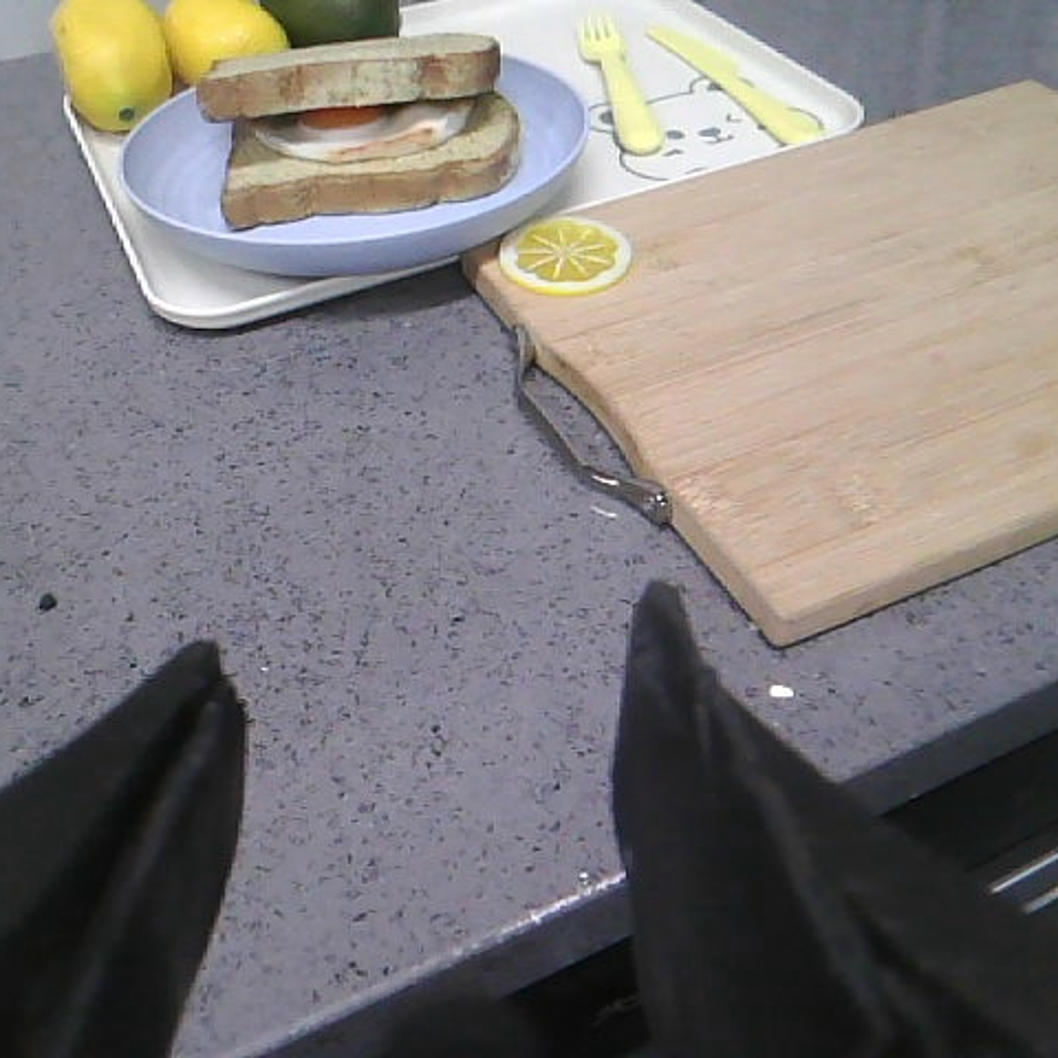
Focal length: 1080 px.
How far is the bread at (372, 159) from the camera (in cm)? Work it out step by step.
True size ≈ 13.7 cm
Edges: (226, 177), (517, 143)
Size in pixels = √((517 − 226)² + (177 − 143)²) = 293 px
Distance = focal length × true size ÷ size in pixels = 1080 × 13.7 ÷ 293 = 50.5 cm
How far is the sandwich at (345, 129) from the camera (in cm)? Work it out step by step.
True size ≈ 14.0 cm
Edges: (231, 144), (514, 108)
Size in pixels = √((514 − 231)² + (144 − 108)²) = 285 px
Distance = focal length × true size ÷ size in pixels = 1080 × 14.0 ÷ 285 = 53.1 cm
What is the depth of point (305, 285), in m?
0.47
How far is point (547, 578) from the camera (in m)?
0.36
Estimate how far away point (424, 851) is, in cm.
29.7
